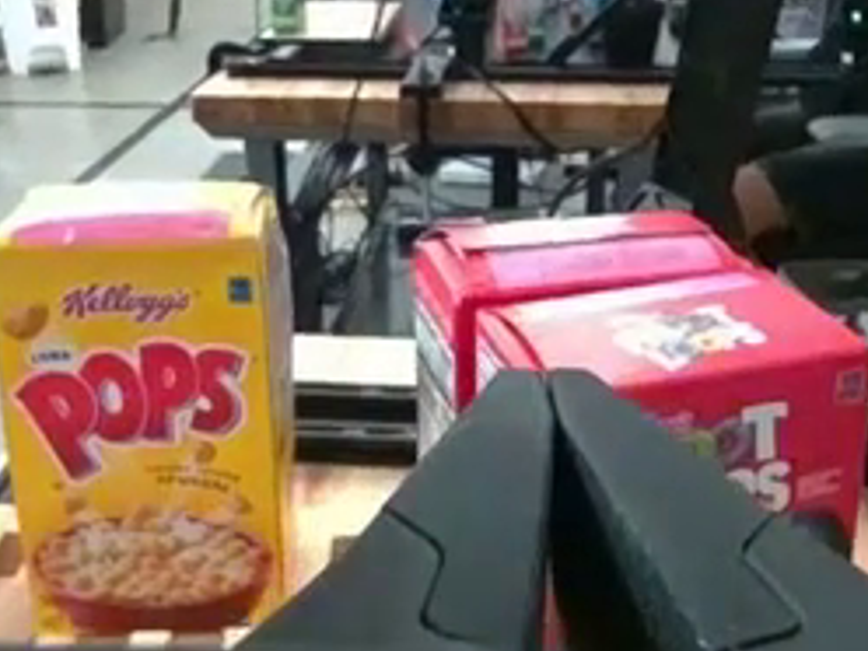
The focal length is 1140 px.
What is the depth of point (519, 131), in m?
1.712
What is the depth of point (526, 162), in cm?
188.5
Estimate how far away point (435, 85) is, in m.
1.752
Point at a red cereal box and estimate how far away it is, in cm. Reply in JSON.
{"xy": [712, 344], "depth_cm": 22.4}
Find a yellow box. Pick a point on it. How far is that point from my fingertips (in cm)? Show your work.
Where the fingertips would meet: at (557, 424), depth ~ 11.0 cm
Yellow box: at (138, 267), depth ~ 29.1 cm
Ahead = object depth - fingertip depth = 29.1 - 11.0 = 18.1 cm
Right of the fingertips ~ -9.1 cm
Down from the fingertips ~ -0.8 cm
Straight-line distance = sqrt(ahead**2 + right**2 + down**2) = sqrt(18.1**2 + (-9.1)**2 + (-0.8)**2) = 20.3 cm
